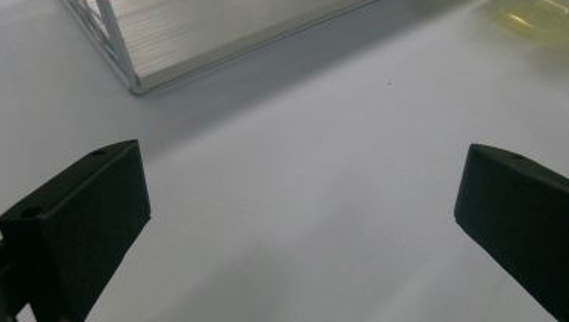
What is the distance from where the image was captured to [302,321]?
0.424 ft

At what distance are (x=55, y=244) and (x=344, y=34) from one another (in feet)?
0.787

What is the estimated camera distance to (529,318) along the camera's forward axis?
0.448ft

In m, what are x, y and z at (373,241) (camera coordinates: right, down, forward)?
(0.041, 0.037, 0.152)

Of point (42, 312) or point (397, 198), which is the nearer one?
point (42, 312)

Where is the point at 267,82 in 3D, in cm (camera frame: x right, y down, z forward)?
(-1.1, -5.1, 21.3)

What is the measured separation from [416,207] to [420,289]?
40 millimetres

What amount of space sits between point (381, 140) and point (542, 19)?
224 mm

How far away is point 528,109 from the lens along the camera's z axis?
21.7cm

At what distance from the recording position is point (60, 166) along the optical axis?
0.538 ft

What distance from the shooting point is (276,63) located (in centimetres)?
22.6

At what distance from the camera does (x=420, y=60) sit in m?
0.241

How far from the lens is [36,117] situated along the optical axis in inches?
7.15

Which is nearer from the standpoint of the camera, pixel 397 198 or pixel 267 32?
pixel 397 198

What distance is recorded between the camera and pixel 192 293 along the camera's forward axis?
0.434 ft

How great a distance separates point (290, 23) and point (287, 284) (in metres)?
0.178

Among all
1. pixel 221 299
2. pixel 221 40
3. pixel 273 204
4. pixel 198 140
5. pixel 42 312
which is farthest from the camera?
pixel 221 40

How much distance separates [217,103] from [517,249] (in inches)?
6.38

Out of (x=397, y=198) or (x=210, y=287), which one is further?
(x=397, y=198)

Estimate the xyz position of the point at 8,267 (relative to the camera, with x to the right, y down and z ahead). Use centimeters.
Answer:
(-4.8, 1.9, 5.7)

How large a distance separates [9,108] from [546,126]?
0.320m

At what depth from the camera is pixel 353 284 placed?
0.458 ft

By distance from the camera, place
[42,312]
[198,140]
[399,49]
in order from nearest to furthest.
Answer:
[42,312], [198,140], [399,49]
